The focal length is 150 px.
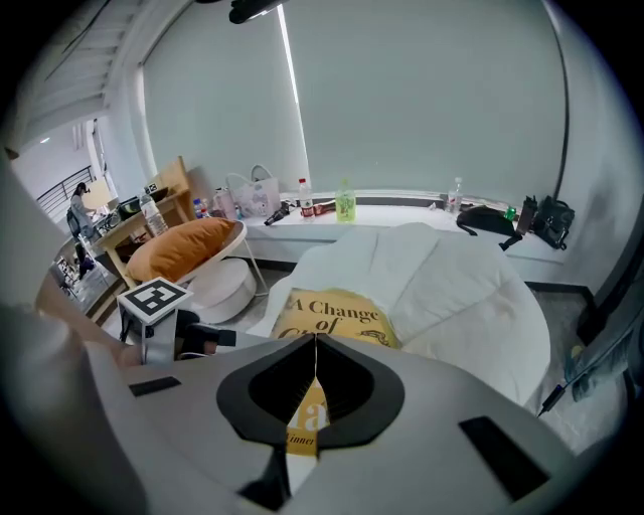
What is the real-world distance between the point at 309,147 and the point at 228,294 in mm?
885

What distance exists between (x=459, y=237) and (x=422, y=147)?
0.530 meters

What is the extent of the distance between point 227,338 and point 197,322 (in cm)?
3.5

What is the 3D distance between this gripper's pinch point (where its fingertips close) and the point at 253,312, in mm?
874

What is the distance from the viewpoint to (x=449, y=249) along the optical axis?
1.132 ft

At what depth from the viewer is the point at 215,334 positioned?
119 millimetres

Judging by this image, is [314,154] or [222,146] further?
[222,146]

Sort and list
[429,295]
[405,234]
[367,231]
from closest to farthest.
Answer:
[429,295] < [405,234] < [367,231]

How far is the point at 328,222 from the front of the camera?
2.494 feet

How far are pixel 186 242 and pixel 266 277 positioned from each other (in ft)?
2.264

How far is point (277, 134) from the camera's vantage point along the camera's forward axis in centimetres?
74.8

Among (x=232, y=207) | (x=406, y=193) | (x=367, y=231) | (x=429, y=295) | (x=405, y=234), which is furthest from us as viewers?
(x=232, y=207)

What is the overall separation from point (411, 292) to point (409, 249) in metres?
0.142

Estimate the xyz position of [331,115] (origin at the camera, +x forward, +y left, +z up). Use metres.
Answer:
(0.590, -0.058, 0.693)

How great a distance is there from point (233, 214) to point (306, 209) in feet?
1.877

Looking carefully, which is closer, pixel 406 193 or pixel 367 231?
pixel 367 231

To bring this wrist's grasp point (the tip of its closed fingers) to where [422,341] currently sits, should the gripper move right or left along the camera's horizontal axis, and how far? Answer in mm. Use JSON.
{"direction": "right", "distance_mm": 256}

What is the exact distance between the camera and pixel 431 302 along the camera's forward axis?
0.333m

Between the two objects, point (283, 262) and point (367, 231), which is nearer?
point (367, 231)

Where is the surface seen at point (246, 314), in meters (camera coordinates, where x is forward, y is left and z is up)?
(0.822, 0.441, -0.351)

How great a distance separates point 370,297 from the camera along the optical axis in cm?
55.1

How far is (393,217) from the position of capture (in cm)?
72.3

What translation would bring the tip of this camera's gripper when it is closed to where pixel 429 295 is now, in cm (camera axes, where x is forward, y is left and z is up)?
(24.1, -29.8, -5.3)

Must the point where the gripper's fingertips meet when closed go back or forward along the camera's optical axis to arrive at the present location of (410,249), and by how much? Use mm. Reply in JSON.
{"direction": "forward", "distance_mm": 358}

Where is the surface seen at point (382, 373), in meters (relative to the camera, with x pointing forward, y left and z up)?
(0.056, -0.028, -0.053)

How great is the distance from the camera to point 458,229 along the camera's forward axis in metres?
0.570

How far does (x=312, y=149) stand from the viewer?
0.719 metres
